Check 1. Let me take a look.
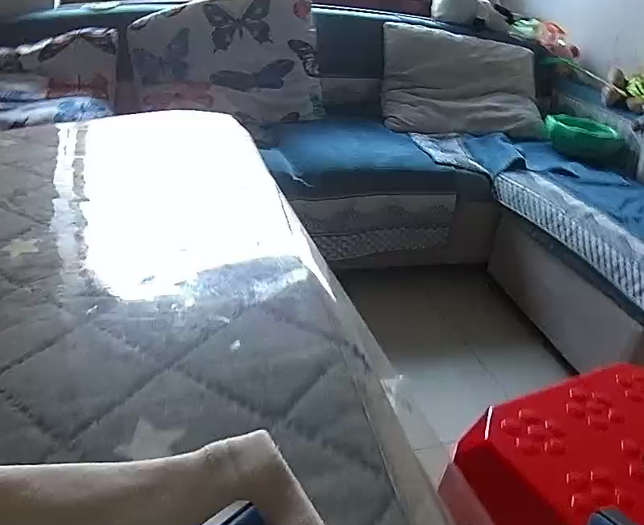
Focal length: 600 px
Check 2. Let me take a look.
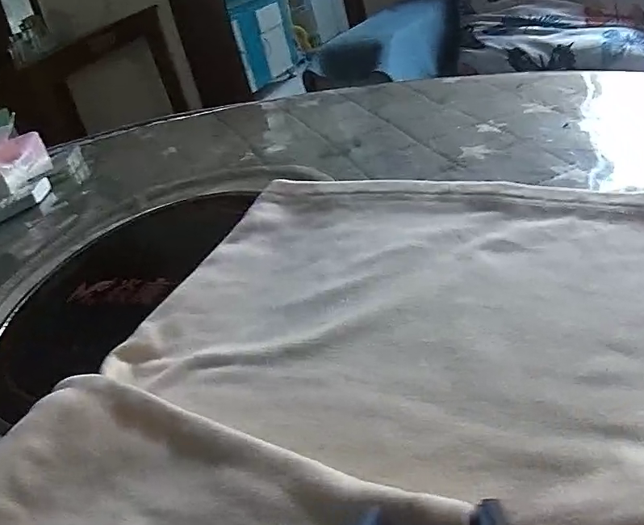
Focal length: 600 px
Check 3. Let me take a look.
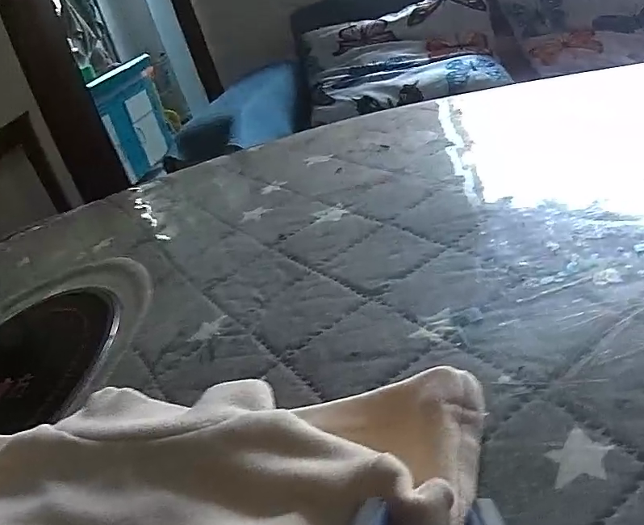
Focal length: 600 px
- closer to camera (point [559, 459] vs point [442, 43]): point [559, 459]
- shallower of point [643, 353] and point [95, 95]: point [643, 353]
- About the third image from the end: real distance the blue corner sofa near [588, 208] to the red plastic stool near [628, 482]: 1.1 meters
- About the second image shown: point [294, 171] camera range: 0.5 meters
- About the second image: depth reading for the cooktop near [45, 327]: 0.4 meters
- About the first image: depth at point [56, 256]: 0.3 meters
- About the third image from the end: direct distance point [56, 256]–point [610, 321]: 1.2 meters
